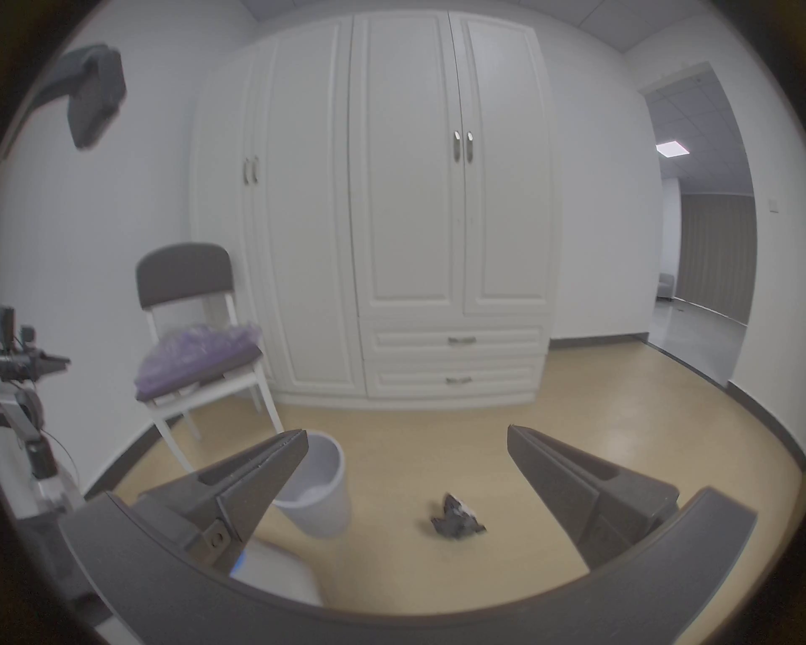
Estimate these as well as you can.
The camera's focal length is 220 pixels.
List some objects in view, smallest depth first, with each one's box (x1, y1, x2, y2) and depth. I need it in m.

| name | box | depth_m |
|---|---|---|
| white trash can | [273, 430, 351, 538] | 0.364 |
| white wardrobe | [190, 10, 559, 408] | 0.664 |

